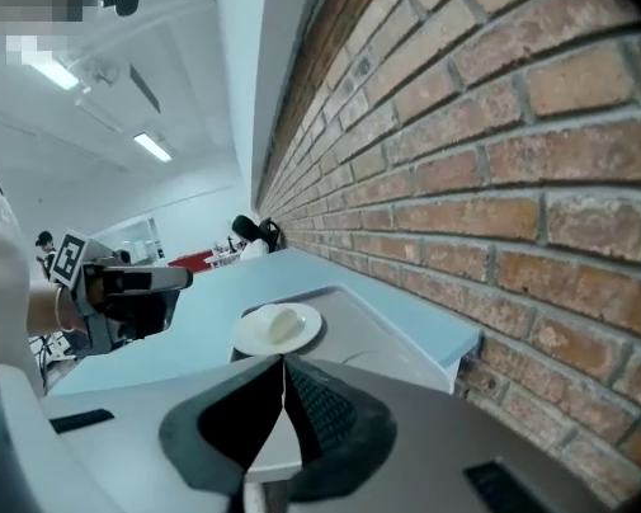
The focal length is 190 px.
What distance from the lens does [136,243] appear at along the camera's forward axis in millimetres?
3280

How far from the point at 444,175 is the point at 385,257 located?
0.715ft

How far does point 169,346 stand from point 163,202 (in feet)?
15.309

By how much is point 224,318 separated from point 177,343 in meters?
0.130

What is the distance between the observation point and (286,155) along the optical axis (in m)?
0.920

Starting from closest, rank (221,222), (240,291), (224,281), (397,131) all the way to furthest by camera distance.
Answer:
(397,131) < (240,291) < (224,281) < (221,222)

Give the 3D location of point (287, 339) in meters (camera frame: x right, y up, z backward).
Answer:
(-0.048, -0.129, -0.279)

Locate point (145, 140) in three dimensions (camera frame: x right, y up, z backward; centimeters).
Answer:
(-273.8, 193.6, -203.1)

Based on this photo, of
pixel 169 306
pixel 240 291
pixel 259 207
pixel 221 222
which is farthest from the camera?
pixel 221 222

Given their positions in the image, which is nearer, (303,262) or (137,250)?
(303,262)

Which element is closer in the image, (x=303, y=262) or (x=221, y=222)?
(x=303, y=262)

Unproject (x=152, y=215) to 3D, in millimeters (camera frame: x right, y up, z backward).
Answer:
(-3765, 972, -3318)

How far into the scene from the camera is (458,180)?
22.9cm

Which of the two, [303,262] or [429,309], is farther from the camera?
[303,262]

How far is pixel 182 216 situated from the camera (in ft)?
11.838

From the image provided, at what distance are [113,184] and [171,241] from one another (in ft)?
6.917

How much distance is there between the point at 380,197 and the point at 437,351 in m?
0.298

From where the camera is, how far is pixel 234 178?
12.910ft

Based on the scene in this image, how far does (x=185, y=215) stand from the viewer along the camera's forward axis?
363.9 cm

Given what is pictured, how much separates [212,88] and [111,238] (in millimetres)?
4189

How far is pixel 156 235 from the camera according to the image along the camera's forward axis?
3.478 metres

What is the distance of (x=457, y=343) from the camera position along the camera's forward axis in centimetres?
22.5

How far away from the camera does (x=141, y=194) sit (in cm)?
313.6
